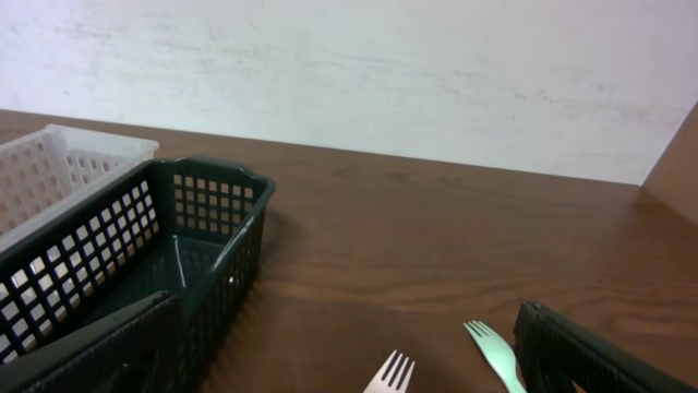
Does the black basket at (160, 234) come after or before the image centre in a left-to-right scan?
before

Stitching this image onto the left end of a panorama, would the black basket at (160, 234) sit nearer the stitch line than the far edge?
no

